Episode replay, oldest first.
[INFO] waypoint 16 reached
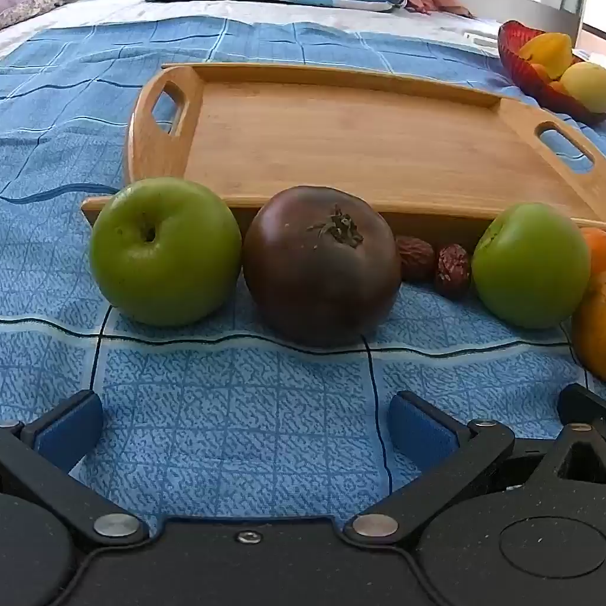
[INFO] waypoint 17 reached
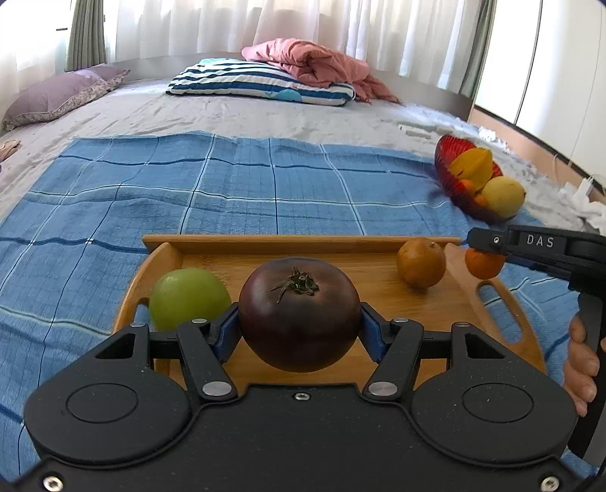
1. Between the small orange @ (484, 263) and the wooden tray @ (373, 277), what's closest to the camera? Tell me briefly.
Looks like the small orange.
